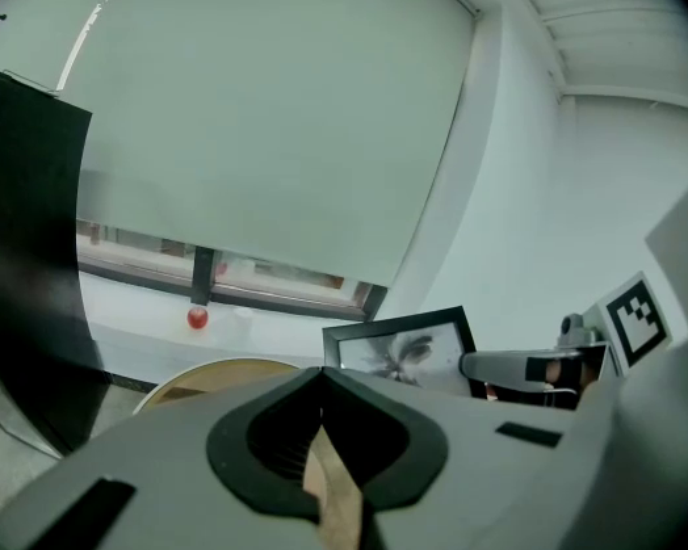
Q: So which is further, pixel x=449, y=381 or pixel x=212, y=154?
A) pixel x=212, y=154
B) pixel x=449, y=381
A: A) pixel x=212, y=154
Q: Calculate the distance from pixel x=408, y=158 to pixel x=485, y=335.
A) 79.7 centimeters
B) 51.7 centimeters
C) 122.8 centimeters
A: C) 122.8 centimeters
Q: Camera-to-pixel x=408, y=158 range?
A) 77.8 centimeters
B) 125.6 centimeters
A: A) 77.8 centimeters
